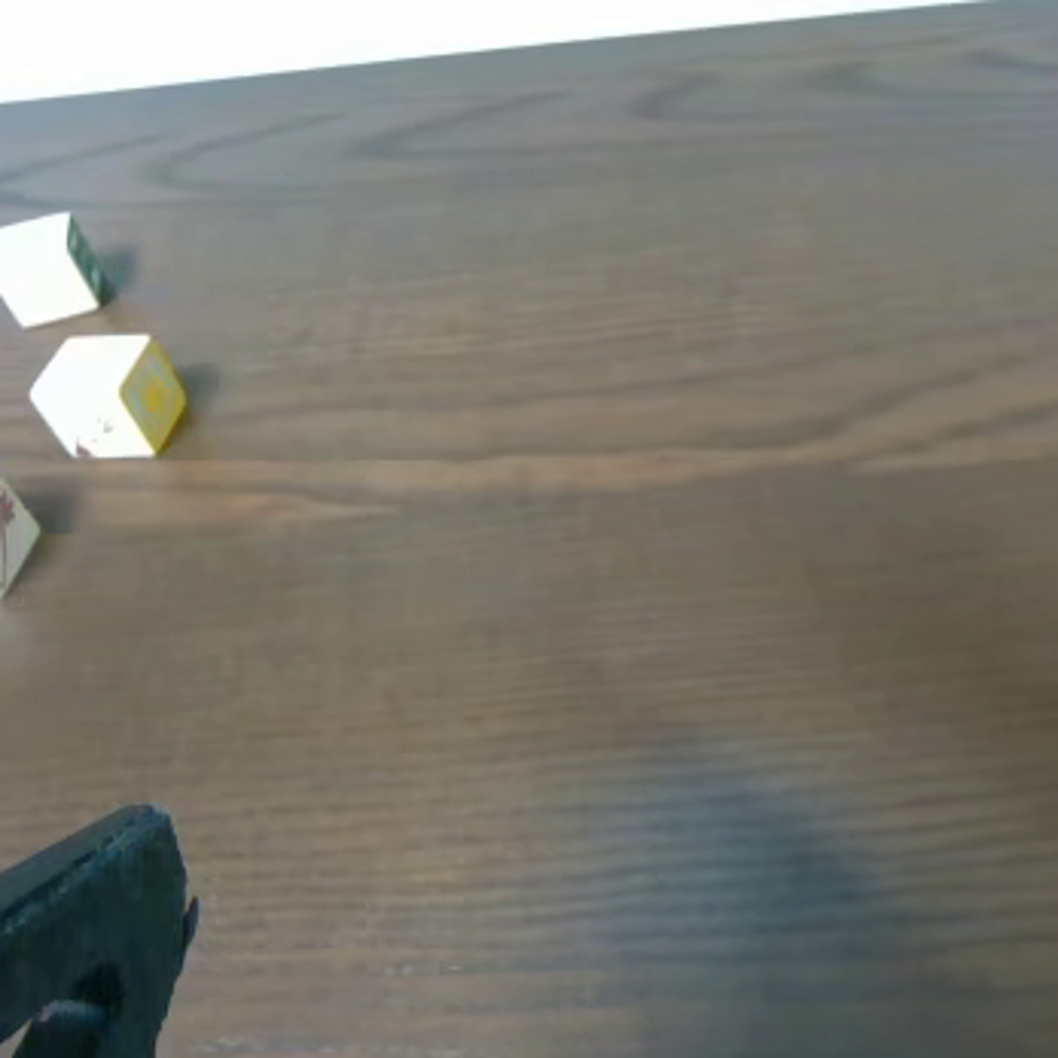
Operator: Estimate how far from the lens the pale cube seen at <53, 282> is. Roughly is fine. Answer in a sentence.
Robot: The pale cube seen at <53, 282> lies at roughly 15 in from the camera.
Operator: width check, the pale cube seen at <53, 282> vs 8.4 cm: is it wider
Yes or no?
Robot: no
